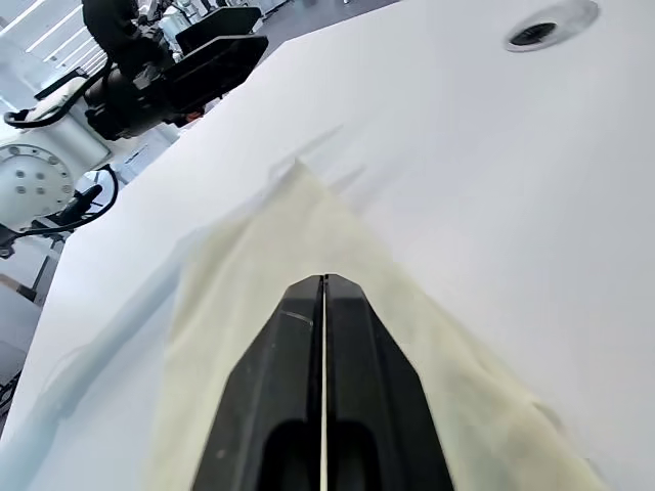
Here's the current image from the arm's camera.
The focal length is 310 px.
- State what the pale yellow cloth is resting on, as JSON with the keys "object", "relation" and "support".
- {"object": "pale yellow cloth", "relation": "on", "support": "white table"}
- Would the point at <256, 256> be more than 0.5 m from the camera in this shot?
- no
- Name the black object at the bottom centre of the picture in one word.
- Gripper
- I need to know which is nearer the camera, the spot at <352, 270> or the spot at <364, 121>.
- the spot at <352, 270>
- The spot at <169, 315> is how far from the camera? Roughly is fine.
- around 0.26 m
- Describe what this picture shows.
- A black gripper is over a pale yellow cloth on a white table, with another robot arm visible at the upper left.
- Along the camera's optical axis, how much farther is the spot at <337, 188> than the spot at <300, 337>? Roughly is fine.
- around 0.18 m
